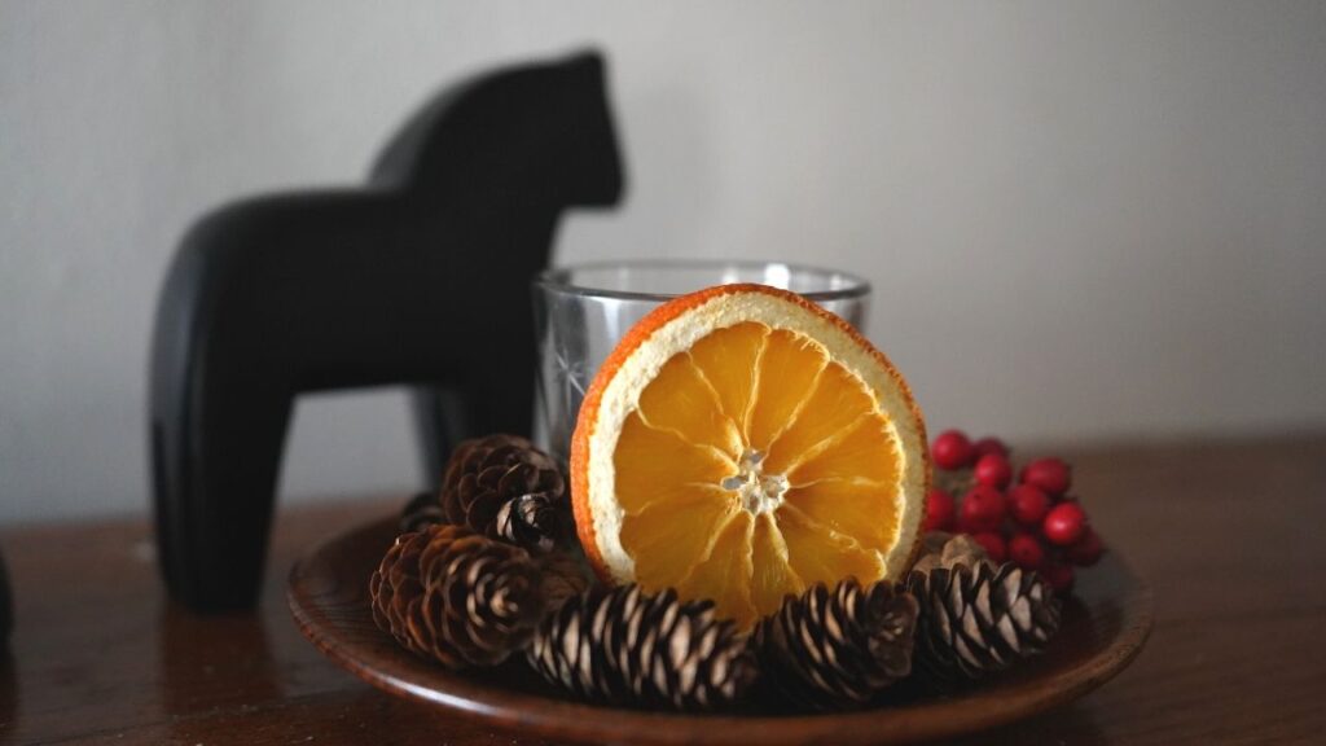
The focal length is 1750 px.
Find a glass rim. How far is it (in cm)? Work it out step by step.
Position in the image: (585, 290)
Endpoints: (535, 277), (869, 282)
Span in pixels = sqrt((869 - 535)**2 + (282 - 277)**2) = 334 px
True span ~ 7.0 cm
Depth = focal length * true span / span in pixels = 1750 * 7.0 / 334 = 36.7 cm
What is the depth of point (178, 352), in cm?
37.3
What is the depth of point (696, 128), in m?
0.529
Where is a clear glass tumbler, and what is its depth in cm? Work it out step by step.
Position in the image: (623, 303)
Endpoints: (539, 354), (865, 281)
Span in pixels = sqrt((865 - 539)**2 + (354 - 281)**2) = 334 px
True span ~ 6.8 cm
Depth = focal length * true span / span in pixels = 1750 * 6.8 / 334 = 35.6 cm
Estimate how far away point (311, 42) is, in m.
0.478
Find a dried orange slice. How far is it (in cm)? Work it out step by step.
Position in the image: (747, 455)
Endpoints: (571, 451), (927, 457)
Span in pixels = sqrt((927 - 571)**2 + (457 - 451)**2) = 356 px
True span ~ 6.4 cm
Depth = focal length * true span / span in pixels = 1750 * 6.4 / 356 = 31.5 cm
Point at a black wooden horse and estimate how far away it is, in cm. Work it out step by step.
Position in the image: (365, 306)
Endpoints: (158, 500), (600, 83)
Span in pixels = sqrt((600 - 158)**2 + (500 - 83)**2) = 608 px
True span ~ 13.7 cm
Depth = focal length * true span / span in pixels = 1750 * 13.7 / 608 = 39.4 cm
